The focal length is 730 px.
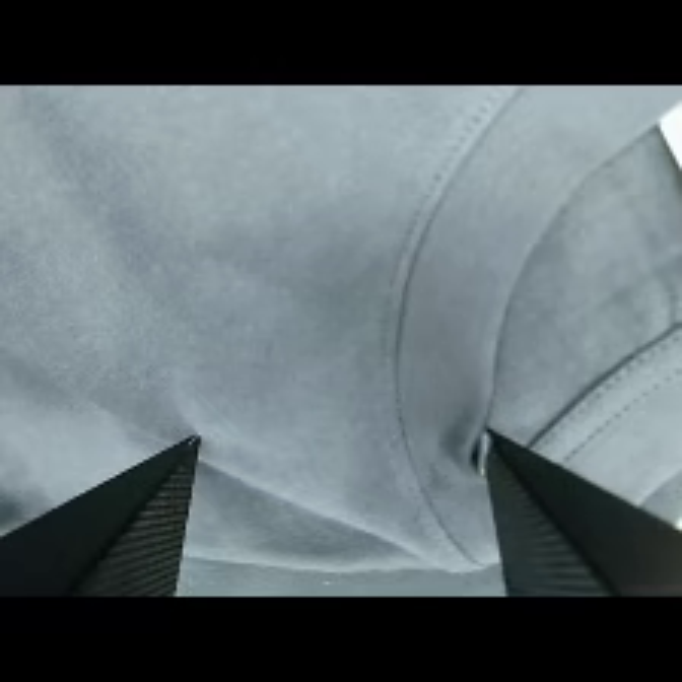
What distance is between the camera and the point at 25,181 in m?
0.138

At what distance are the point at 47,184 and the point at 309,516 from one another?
88 millimetres

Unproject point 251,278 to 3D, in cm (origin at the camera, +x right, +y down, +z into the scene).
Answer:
(-1.3, -1.4, 13.8)

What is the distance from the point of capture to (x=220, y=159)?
0.428ft

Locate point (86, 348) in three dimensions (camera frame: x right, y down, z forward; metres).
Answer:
(-0.047, -0.001, 0.150)

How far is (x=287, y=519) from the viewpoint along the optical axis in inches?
6.47

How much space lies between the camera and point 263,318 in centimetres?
14.0

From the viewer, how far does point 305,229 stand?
133mm

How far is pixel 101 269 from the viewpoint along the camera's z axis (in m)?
0.143

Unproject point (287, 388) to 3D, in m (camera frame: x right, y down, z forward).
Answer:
(-0.006, 0.007, 0.146)

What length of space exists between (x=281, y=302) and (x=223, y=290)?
1.1 centimetres

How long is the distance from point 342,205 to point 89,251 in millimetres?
50

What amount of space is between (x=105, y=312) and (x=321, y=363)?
1.75 inches

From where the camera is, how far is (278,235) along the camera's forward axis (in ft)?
0.439

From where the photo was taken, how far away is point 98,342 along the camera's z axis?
14.9 cm

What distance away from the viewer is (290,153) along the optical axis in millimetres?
128
